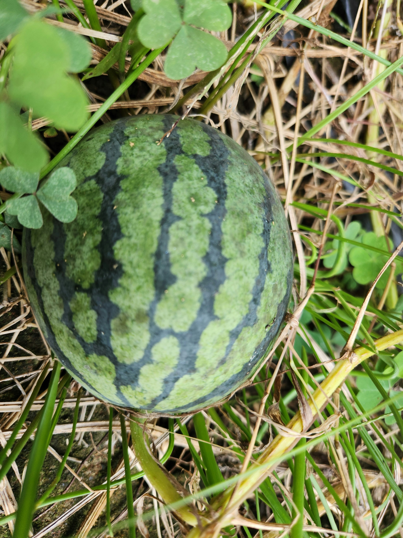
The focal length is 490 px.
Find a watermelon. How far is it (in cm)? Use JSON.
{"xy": [162, 265], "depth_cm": 17.2}
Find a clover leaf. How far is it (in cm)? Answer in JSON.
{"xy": [47, 76], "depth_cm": 14.3}
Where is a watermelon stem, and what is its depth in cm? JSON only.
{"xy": [159, 475], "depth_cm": 21.2}
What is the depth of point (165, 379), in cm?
18.3
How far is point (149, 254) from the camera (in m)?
0.172
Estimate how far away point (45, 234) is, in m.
0.187
